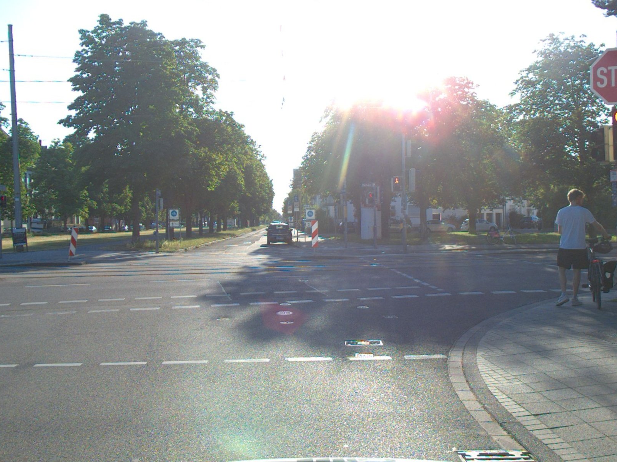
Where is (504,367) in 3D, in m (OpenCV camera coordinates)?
(2.07, 1.37, 6.55)

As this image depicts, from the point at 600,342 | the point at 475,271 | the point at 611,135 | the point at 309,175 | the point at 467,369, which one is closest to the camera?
the point at 467,369

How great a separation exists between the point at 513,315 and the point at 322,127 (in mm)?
41197

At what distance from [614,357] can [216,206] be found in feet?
228

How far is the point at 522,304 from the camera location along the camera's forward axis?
442 inches

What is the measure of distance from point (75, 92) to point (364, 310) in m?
33.8

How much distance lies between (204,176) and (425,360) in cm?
4957

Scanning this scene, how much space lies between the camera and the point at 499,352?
725cm

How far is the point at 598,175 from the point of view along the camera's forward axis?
108ft

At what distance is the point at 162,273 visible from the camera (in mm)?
18035

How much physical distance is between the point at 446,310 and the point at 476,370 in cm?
409

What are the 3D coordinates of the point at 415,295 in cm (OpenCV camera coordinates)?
(213, 122, 1236)

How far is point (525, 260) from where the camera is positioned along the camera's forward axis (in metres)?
19.7

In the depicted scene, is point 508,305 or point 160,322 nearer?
point 160,322

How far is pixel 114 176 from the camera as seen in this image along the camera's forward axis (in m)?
37.1

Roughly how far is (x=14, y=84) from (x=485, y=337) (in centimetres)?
3227

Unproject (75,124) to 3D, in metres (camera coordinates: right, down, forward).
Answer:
(-13.70, -5.93, 36.59)

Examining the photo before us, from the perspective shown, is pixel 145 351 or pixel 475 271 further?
pixel 475 271

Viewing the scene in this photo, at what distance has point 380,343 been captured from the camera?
7.95 meters

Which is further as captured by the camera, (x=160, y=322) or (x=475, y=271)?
(x=475, y=271)

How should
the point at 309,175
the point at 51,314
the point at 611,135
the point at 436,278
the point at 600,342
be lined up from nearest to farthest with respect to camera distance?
the point at 600,342 < the point at 51,314 < the point at 436,278 < the point at 611,135 < the point at 309,175

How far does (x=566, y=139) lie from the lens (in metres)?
33.0

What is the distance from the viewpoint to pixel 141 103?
37254mm
